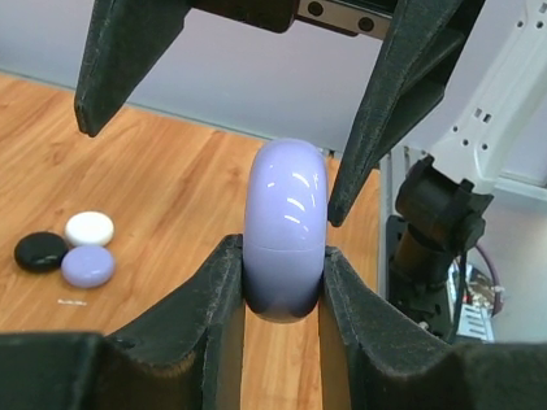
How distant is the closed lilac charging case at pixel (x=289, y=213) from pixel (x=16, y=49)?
91.9cm
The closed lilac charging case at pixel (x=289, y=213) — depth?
11.9cm
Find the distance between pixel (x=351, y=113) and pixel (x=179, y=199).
34.7cm
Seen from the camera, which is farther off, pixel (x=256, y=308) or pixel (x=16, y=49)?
pixel (x=16, y=49)
